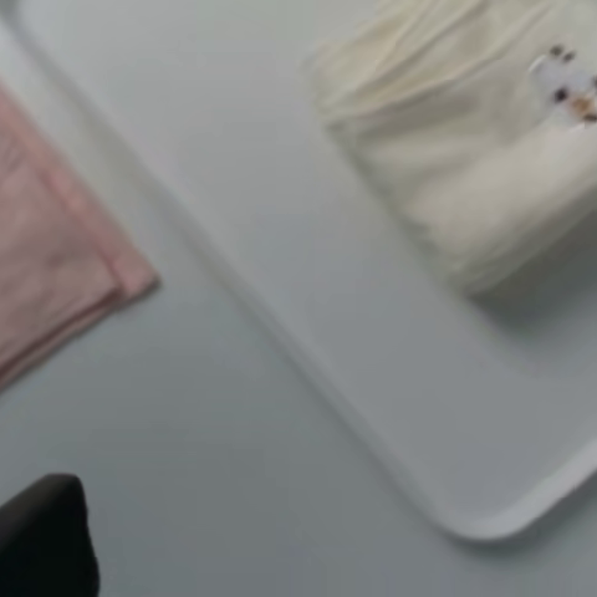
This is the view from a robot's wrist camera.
Input: Is the tray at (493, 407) further left than the gripper is?
Output: Nope
Input: Robot self-check: advance 50 centimetres in gripper direction; still short of the tray?
Output: Nope
Input: Is the separation between the pink towel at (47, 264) and the tool tip below 20 centimetres?
Output: Nope
